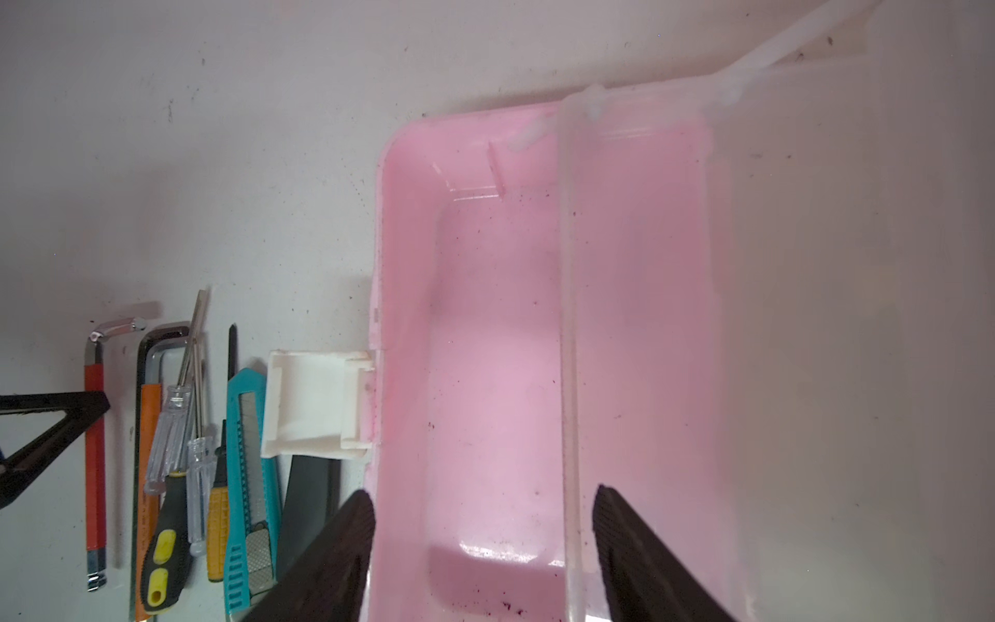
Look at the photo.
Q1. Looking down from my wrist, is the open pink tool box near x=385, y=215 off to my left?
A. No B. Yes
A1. B

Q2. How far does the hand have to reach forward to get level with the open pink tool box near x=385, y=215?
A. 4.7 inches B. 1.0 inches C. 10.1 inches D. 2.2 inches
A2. A

